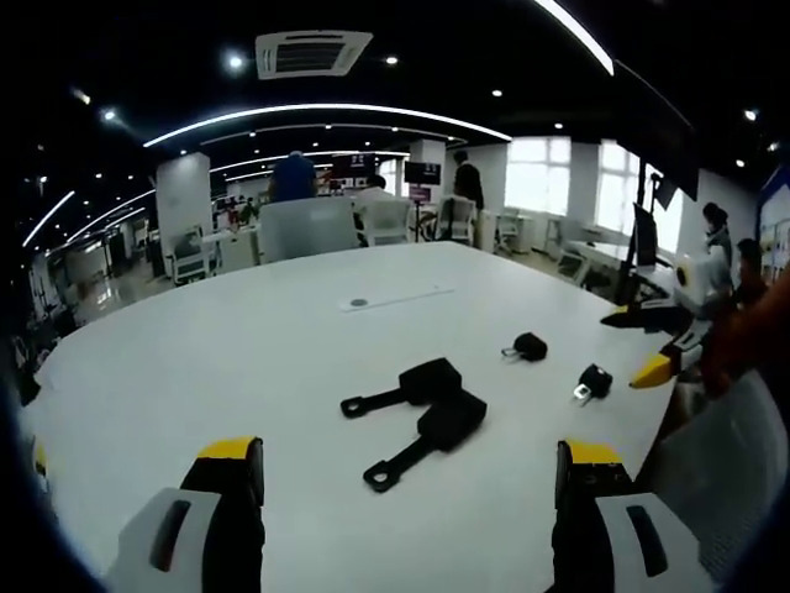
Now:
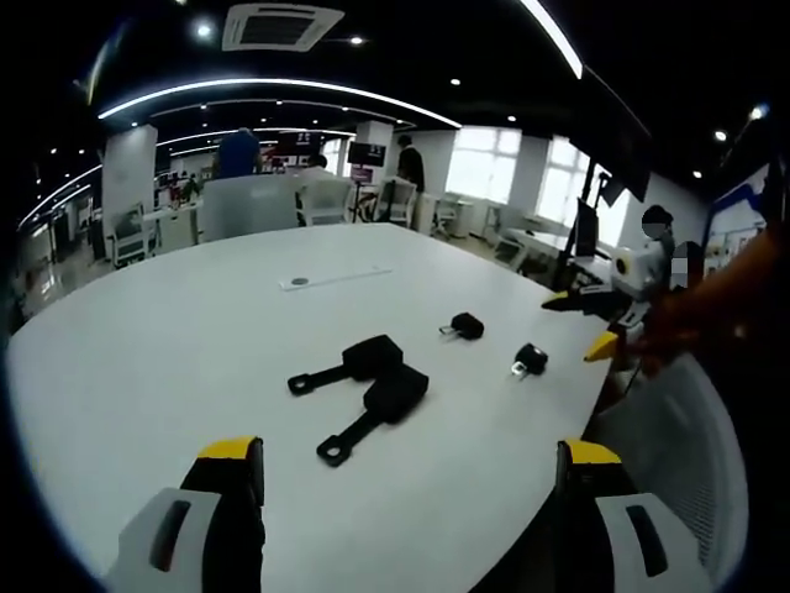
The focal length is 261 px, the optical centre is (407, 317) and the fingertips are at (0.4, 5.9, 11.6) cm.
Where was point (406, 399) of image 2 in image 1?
[462, 425]
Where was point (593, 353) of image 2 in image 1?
[640, 379]
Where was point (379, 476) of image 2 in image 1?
[426, 504]
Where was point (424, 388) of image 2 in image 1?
[481, 415]
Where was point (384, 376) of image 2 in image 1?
[441, 401]
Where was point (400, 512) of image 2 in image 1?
[443, 542]
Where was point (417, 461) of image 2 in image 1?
[469, 491]
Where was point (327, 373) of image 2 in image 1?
[382, 397]
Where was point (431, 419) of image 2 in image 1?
[488, 446]
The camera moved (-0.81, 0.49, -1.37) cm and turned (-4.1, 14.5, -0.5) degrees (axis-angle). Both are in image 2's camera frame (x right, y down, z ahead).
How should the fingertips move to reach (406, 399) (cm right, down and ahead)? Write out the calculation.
Match in image 1: (462, 425)
Lens distortion: too large to triangulate
Depth by eye ~ 28.6 cm
Right of the camera ~ -0.1 cm
Down from the camera ~ 9.2 cm
From the fingertips = (right, down, depth) - fingertips = (-0.1, 9.2, 28.6) - (0.4, 5.9, 11.6) = (-0.5, 3.3, 17.0) cm
Would closing now pinch that exact spot? no
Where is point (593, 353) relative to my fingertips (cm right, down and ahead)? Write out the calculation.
Match in image 1: (640, 379)
Lens distortion: too large to triangulate
Depth by eye ~ 23.7 cm
Right of the camera ~ 20.8 cm
Down from the camera ~ 4.0 cm
From the fingertips = (right, down, depth) - fingertips = (20.8, 4.0, 23.7) - (0.4, 5.9, 11.6) = (20.4, -1.9, 12.1) cm
Would closing now pinch that exact spot? no
